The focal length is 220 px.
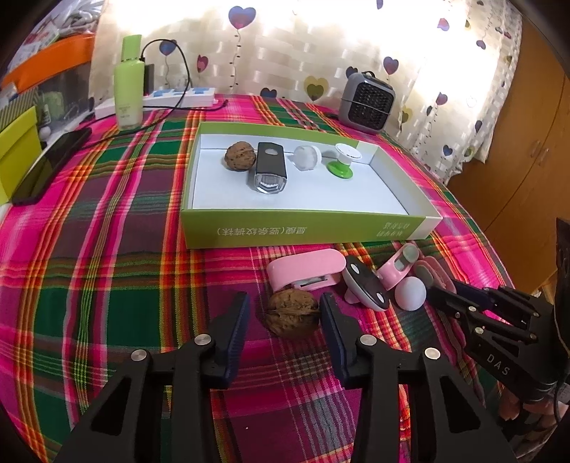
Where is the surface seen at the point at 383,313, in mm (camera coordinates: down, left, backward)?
(52, -72, -142)

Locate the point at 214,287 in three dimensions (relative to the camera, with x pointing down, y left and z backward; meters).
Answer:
(0.028, 0.043, -0.128)

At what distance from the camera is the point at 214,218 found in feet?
0.40

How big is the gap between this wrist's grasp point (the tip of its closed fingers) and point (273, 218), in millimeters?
50

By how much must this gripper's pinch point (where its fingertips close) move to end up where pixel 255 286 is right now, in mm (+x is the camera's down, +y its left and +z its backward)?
(-7, 18, -5)

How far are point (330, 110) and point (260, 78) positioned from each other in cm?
20.1

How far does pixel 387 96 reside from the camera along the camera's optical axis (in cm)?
35.7

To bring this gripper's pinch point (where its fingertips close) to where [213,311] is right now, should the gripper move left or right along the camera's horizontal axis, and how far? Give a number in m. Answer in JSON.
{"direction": "left", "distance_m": 0.041}

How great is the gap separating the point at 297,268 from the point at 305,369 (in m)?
0.06

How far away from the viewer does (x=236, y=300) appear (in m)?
0.11

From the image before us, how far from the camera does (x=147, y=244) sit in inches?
5.25

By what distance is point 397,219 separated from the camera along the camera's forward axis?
0.17m

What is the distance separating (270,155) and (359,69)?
0.52 meters

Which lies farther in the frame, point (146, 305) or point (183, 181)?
point (183, 181)

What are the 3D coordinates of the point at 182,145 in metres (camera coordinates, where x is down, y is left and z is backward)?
(-0.114, 0.121, -0.223)

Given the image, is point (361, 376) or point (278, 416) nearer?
point (361, 376)

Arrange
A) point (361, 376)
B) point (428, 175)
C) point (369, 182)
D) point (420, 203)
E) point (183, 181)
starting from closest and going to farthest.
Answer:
point (361, 376)
point (183, 181)
point (420, 203)
point (369, 182)
point (428, 175)

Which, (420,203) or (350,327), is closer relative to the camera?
(350,327)

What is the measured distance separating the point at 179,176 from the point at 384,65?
700 millimetres

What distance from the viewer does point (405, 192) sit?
0.23 meters

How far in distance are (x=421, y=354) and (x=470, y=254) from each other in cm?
26.9

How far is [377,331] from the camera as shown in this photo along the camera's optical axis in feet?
0.43

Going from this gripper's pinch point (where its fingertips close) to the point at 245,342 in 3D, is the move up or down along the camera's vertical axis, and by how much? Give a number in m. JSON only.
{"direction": "down", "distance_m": 0.021}

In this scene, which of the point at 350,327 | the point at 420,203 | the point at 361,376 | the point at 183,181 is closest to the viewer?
the point at 361,376

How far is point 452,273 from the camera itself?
189 mm

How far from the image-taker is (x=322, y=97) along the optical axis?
0.51 metres

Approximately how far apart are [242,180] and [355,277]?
0.442 ft
